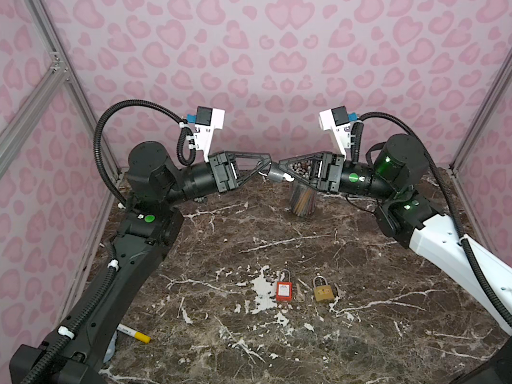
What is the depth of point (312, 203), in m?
1.077
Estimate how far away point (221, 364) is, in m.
0.830
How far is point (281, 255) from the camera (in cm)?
101.5
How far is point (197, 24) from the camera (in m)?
0.908
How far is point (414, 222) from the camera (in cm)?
55.1
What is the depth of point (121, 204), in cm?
58.1
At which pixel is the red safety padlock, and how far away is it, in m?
(285, 291), 0.925 m
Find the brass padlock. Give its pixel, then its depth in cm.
(323, 292), 92.9 cm
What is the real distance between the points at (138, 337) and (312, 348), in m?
0.421
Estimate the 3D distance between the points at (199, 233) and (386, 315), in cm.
55.8
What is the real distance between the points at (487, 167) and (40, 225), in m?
1.285
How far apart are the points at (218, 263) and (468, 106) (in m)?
0.875
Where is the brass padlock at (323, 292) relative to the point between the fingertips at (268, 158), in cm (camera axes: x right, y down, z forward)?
14.3, 31.2, 30.7
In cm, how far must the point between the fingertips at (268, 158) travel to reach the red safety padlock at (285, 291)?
43.5
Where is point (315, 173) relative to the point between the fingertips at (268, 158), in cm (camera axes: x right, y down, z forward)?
7.8, 2.8, -2.7
